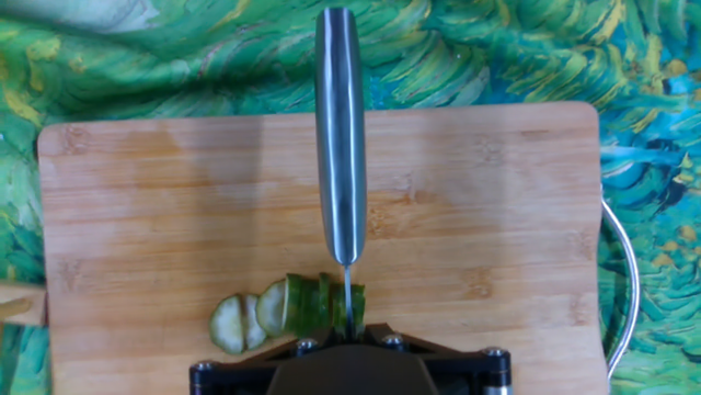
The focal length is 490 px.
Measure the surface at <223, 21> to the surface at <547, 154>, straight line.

I'd say 20.7 cm.

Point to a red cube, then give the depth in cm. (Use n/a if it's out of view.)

n/a

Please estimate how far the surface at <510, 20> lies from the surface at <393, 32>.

Roughly 7.3 cm.

